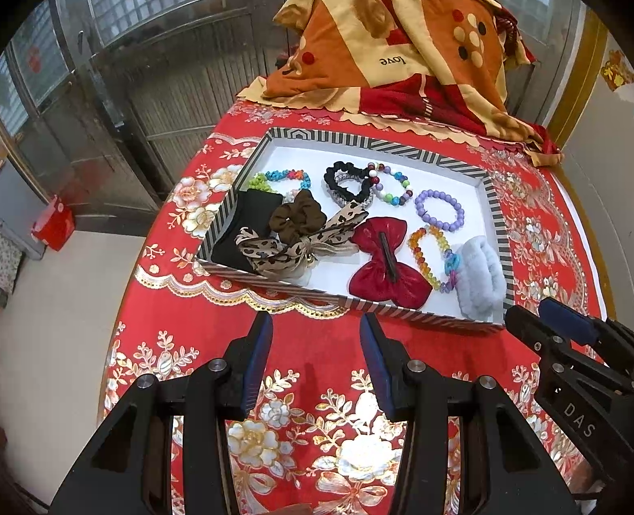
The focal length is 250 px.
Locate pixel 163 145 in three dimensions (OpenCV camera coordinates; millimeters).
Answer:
(-686, -504, 880)

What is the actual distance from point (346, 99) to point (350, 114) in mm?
36

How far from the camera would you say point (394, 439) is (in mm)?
175

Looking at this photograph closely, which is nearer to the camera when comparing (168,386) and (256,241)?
(168,386)

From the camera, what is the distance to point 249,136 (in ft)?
1.250

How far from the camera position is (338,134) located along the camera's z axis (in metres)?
0.315

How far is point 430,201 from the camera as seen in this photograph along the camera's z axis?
0.299 m

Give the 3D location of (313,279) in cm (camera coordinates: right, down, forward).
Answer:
(-0.3, 2.2, 25.1)

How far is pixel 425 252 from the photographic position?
263 mm

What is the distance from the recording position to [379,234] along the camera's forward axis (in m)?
0.251

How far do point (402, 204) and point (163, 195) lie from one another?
134.9 cm

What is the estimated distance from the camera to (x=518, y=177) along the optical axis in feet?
1.115

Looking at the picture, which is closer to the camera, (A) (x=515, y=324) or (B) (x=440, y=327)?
(A) (x=515, y=324)

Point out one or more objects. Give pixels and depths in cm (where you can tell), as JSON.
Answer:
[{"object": "leopard-print bow", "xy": [294, 246], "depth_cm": 22.6}, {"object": "red floral tablecloth", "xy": [318, 360], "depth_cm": 21.5}, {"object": "white fluffy scrunchie", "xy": [480, 279], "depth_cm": 20.0}, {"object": "turquoise-and-green bracelet", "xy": [278, 178]}, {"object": "orange blanket", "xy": [399, 57], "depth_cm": 38.4}, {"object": "multicolour bead bracelet", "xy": [393, 184]}]

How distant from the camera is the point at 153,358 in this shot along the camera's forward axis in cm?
21.1

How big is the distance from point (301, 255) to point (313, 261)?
30 millimetres

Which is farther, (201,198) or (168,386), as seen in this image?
(201,198)

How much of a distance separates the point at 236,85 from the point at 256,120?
411mm
